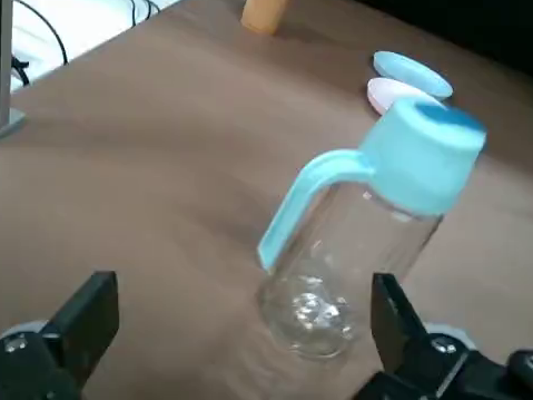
> Say how far the tool tip is from the jar @ (342,283).
A. 8 centimetres
B. 75 centimetres
C. 16 centimetres
D. 35 centimetres
C
